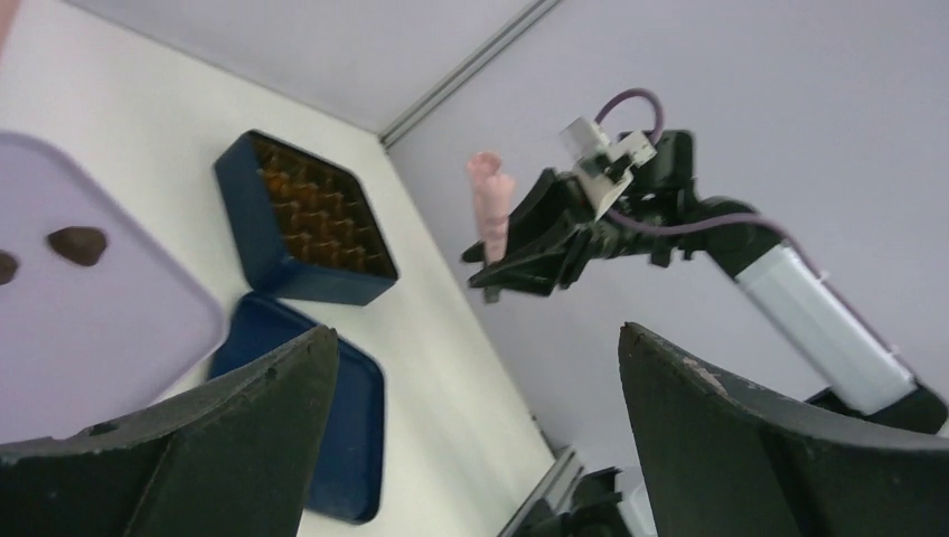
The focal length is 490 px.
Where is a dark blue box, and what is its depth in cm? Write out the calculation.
Pixel: (304, 228)
Edges: (263, 133), (333, 302)
Apparent span = √((333 − 263)² + (302 − 133)²) = 183 px
Actual span ≈ 20.8 cm
Depth = focal length × actual span ÷ apparent span = 490 × 20.8 ÷ 183 = 55.7 cm
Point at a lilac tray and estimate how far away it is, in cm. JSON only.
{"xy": [110, 324], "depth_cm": 34.7}
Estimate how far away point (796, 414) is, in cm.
7.7
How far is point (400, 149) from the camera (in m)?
1.043
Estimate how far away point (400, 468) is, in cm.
51.1
